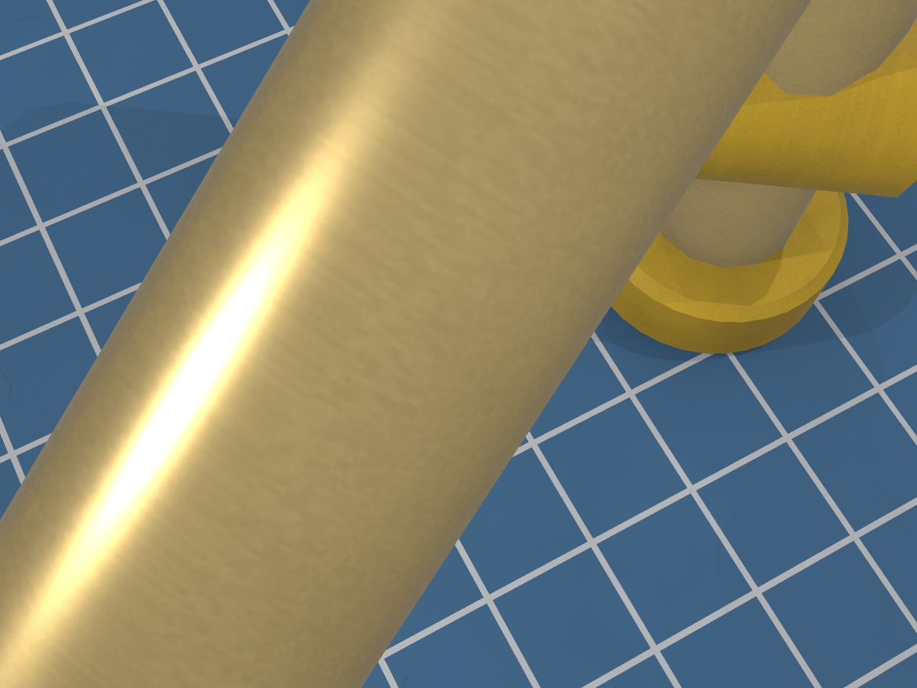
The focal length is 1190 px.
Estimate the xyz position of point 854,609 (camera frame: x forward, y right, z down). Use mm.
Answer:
(401, 133, 89)

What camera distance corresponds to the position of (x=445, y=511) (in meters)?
0.15

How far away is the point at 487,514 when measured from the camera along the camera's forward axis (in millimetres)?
411

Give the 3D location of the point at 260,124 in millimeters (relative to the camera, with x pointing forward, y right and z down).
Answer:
(141, -23, -26)

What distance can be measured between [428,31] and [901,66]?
9.00 inches

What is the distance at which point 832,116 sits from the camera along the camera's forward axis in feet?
1.07

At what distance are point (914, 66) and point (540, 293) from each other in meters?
0.22

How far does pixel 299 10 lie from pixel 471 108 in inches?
15.37

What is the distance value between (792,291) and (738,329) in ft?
0.07

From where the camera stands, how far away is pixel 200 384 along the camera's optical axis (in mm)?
137

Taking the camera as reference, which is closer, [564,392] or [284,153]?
[284,153]

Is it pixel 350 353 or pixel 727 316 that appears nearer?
pixel 350 353

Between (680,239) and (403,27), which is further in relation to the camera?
(680,239)

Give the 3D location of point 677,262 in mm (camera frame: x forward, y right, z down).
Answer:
(413, 76, -28)

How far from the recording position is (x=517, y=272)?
0.443 ft

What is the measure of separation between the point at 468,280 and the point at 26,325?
34.1cm

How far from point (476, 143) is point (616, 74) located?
17 millimetres

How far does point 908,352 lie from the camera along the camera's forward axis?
0.44m

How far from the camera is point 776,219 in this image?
38.5 centimetres

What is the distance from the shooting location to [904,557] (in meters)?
0.41

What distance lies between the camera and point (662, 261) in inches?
16.27
